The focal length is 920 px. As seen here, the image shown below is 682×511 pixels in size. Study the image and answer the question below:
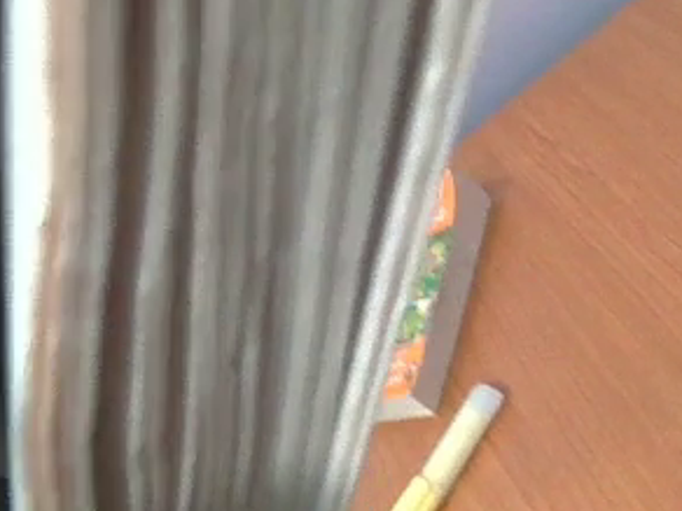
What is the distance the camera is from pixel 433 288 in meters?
0.667

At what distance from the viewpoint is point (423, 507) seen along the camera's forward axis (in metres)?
0.572

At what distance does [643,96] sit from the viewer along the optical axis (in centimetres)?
68.5

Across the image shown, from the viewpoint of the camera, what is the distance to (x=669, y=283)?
0.563 meters

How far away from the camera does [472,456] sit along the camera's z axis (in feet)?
1.922

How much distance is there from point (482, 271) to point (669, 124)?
17.5 centimetres

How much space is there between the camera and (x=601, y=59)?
2.468ft

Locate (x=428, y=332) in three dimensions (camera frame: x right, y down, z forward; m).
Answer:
(0.063, 0.054, 0.650)

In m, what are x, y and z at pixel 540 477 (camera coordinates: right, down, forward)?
(0.119, 0.131, 0.541)

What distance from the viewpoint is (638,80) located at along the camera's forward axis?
701 millimetres

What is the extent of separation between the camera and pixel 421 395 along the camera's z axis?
627 mm

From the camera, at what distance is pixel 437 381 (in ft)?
2.099

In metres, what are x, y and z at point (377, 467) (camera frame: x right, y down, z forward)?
(0.026, 0.145, 0.636)
